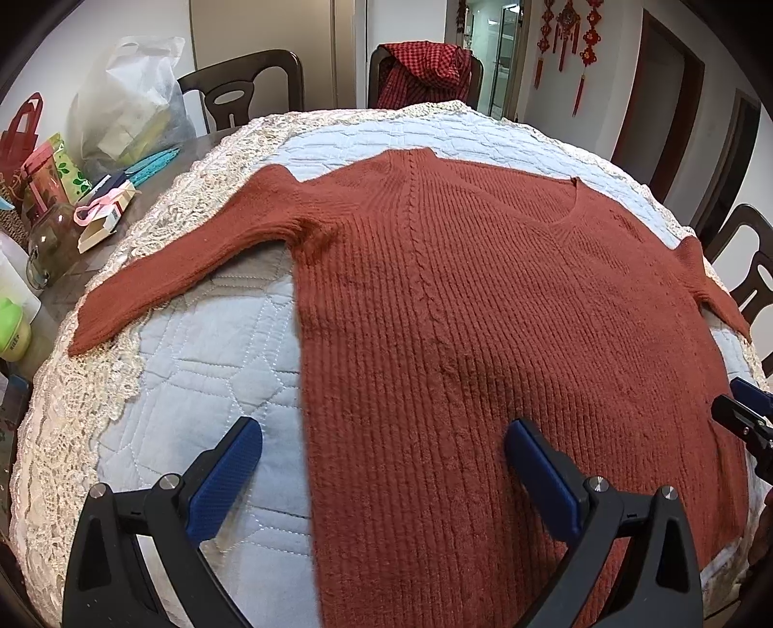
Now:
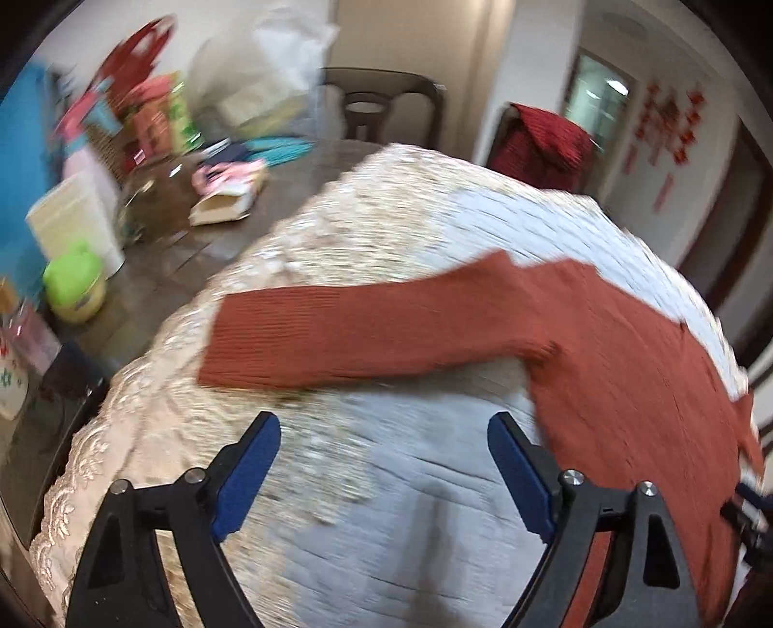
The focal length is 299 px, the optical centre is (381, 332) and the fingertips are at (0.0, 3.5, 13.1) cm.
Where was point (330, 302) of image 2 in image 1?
[145, 265]
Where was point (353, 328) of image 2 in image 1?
[151, 275]
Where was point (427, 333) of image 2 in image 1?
[195, 257]
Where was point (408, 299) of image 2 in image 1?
[194, 238]
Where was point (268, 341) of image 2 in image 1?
[105, 309]
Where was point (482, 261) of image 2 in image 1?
[249, 182]
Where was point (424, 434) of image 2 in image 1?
[185, 338]
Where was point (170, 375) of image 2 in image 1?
[58, 359]
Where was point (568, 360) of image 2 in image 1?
[329, 231]
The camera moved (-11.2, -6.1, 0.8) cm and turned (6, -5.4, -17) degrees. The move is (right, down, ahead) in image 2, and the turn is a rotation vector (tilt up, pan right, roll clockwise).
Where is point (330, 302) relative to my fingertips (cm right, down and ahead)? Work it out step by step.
In image 1: (145, 265)
Lens distortion: too large to triangulate
Estimated depth ~ 18.4 cm
Right of the camera = (x - centre x) * depth / focal length = (330 - 381) * 18.4 / 299 = -3.1 cm
Down from the camera = (y - centre y) * depth / focal length = (302 - 332) * 18.4 / 299 = -1.8 cm
Offset = (right, down, depth) - fingertips = (-3.1, -1.8, 18.4) - (0.0, 3.5, 13.1) = (-3.1, -5.3, 5.3) cm
Would the fingertips close on that exact spot? no
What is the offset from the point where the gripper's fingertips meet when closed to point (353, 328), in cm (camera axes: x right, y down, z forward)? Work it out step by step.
In image 1: (151, 275)
Lens distortion: too large to triangulate
Estimated depth ~ 16.9 cm
Right of the camera = (x - centre x) * depth / focal length = (353 - 381) * 16.9 / 299 = -1.6 cm
Down from the camera = (y - centre y) * depth / focal length = (328 - 332) * 16.9 / 299 = -0.2 cm
Offset = (right, down, depth) - fingertips = (-1.6, -0.2, 16.9) - (0.0, 3.5, 13.1) = (-1.6, -3.7, 3.8) cm
Would the fingertips close on that exact spot? no
